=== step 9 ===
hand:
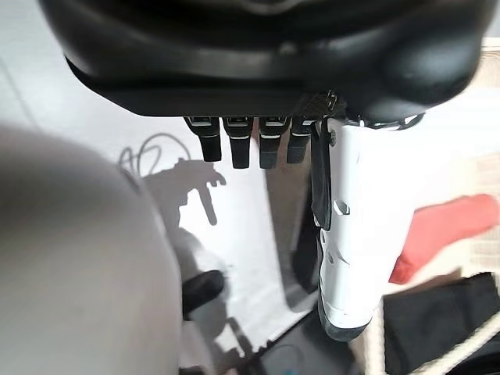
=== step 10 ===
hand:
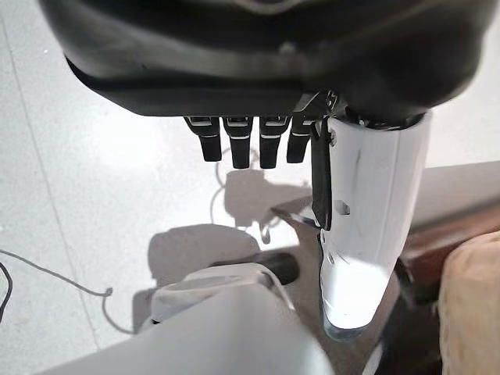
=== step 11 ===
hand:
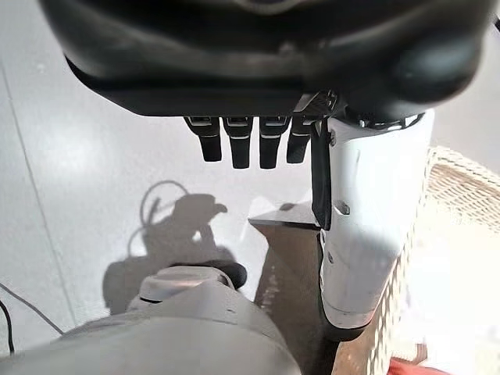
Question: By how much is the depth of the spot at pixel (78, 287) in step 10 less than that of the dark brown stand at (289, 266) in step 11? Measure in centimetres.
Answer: 15.4

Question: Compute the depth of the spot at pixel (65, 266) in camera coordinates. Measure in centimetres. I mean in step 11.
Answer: 49.5

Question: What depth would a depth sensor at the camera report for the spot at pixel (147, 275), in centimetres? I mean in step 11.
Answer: 53.4

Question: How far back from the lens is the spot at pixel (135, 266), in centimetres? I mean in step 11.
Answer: 53.0

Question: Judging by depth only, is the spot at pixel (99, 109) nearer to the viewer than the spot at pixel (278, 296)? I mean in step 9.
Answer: nope

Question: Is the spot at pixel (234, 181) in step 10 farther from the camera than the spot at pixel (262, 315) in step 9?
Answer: yep

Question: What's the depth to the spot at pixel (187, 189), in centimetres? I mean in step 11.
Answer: 59.6

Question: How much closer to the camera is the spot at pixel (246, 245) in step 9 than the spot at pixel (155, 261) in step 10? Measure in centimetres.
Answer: 6.5

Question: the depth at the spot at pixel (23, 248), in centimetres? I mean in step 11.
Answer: 48.2

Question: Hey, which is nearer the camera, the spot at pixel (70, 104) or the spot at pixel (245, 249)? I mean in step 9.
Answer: spot at pixel (245, 249)

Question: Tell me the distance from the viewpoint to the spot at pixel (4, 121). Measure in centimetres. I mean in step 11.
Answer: 51.5

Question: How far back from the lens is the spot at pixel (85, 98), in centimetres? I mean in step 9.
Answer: 52.0

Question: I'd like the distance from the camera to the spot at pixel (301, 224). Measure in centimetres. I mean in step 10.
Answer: 52.7

